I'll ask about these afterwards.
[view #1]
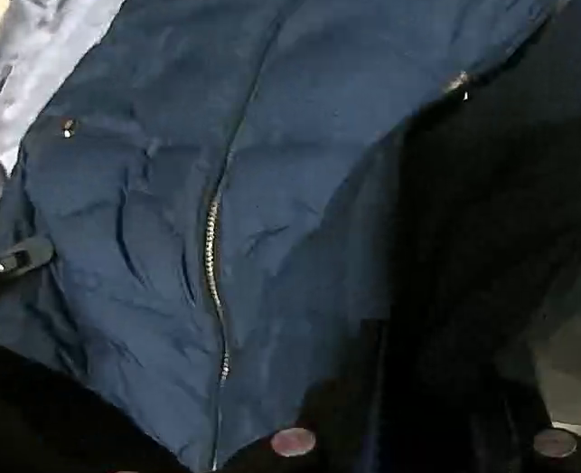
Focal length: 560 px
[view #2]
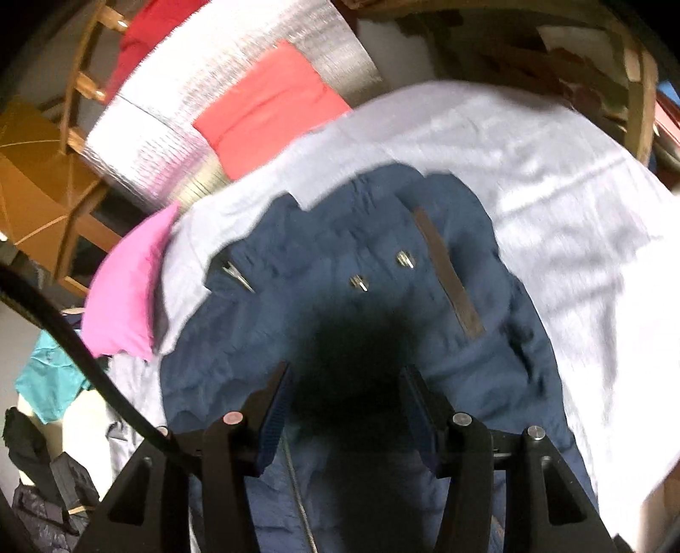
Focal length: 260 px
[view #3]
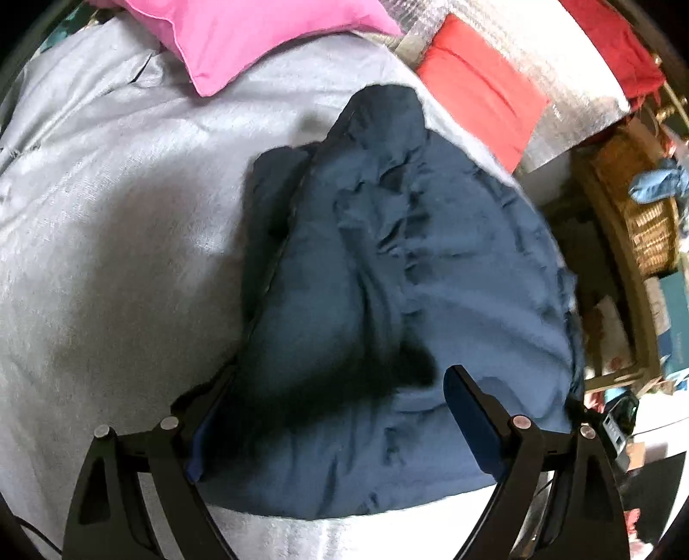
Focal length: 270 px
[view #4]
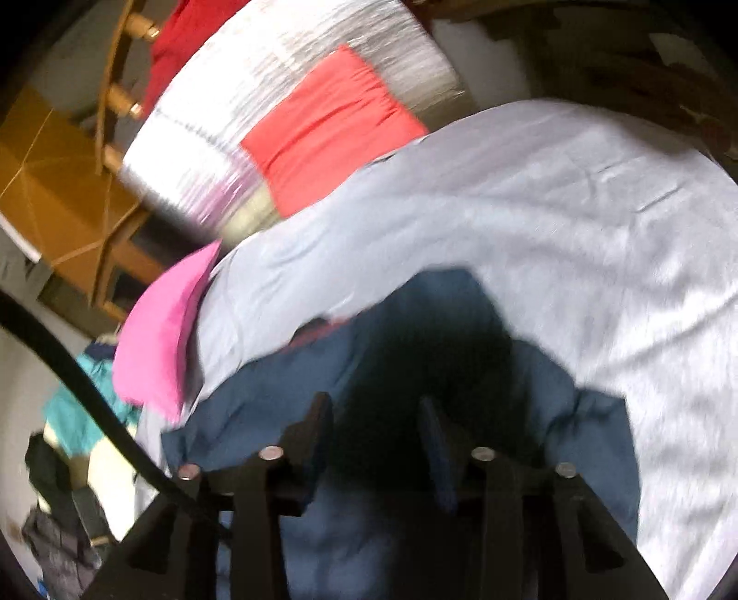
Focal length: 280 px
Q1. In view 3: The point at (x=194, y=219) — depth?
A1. Roughly 15.5 cm.

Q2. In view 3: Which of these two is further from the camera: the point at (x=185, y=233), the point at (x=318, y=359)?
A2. The point at (x=185, y=233) sits farther back.

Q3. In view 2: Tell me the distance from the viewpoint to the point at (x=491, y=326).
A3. Maybe 15.1 cm.

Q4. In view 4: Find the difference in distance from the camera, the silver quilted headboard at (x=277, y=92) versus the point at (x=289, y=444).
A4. 44.1 cm.

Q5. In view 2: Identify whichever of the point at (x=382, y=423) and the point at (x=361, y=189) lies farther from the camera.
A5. The more distant is the point at (x=361, y=189).

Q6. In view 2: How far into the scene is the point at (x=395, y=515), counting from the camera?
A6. Depth: 13.1 cm.

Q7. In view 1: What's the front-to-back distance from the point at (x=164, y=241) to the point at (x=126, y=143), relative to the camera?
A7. The point at (x=126, y=143) sits 4.3 cm further back.

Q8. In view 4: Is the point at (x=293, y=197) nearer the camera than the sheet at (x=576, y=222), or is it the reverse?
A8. The closer one is the sheet at (x=576, y=222).

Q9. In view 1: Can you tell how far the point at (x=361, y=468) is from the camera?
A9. About 7.8 cm from the camera.

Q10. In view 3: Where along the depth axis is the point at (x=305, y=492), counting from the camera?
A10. About 8.8 cm.

